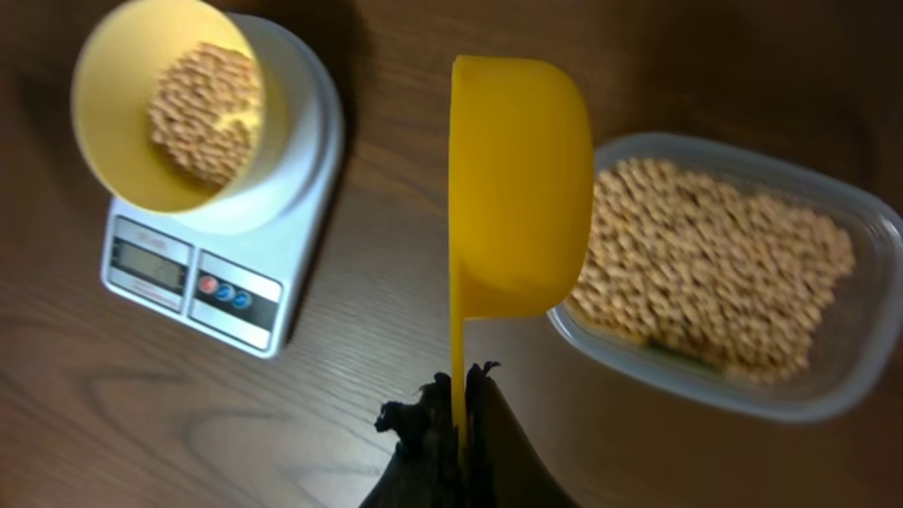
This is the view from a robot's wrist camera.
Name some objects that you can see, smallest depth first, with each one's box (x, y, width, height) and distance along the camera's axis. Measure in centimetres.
- clear plastic container: [549, 133, 354, 289], 21.8 cm
- yellow cup: [72, 0, 214, 214], 26.8 cm
- white digital kitchen scale: [102, 14, 242, 343], 31.8 cm

